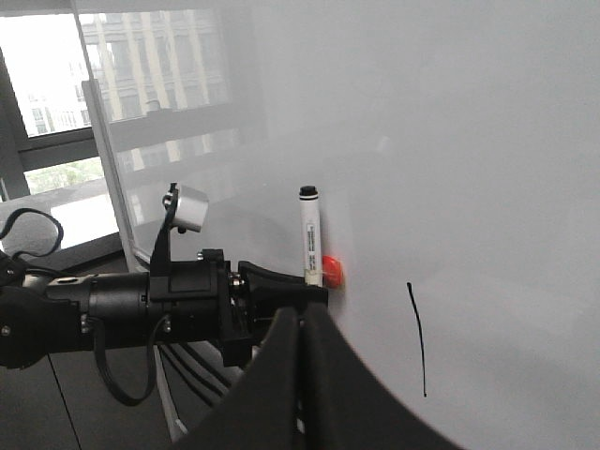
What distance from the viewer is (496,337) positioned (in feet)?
0.93

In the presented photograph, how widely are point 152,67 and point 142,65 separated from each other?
0.03 metres

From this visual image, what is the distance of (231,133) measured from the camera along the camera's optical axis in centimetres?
46.3

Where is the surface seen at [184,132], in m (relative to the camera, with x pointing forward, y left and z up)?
(0.553, 0.144, 0.099)

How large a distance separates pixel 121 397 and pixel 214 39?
0.32 metres

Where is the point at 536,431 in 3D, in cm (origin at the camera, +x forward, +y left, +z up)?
(28.1, -14.1, -13.1)

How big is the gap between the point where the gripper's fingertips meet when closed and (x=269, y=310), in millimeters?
255

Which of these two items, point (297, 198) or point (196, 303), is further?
point (297, 198)

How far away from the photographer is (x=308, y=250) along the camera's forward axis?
1.238 feet

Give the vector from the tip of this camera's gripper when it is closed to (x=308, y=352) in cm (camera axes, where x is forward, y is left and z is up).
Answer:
(-2.7, 0.0, 0.5)

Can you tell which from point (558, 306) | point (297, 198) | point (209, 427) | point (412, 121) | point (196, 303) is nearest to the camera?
point (209, 427)

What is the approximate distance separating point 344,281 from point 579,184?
0.667 feet

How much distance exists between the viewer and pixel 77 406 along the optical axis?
0.91 m

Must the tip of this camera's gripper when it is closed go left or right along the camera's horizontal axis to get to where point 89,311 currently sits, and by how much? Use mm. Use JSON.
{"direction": "left", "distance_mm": 152}

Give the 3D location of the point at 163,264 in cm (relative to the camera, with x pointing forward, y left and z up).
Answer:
(34.2, 10.4, -3.7)

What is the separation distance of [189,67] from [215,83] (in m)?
0.05

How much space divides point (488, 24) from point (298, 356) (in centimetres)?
21.3

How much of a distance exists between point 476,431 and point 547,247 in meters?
0.15

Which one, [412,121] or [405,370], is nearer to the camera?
[412,121]

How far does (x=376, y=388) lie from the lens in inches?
2.99

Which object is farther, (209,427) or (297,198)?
(297,198)

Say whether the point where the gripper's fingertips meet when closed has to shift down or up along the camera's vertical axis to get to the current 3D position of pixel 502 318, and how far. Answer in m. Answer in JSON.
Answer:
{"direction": "down", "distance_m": 0.030}

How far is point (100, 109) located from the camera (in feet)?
2.55

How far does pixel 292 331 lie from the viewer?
9.6cm

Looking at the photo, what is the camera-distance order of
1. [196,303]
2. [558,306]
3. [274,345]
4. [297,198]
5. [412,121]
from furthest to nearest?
[297,198], [196,303], [412,121], [558,306], [274,345]

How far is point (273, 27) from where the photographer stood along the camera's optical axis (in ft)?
1.20

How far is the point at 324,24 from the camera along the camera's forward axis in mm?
320
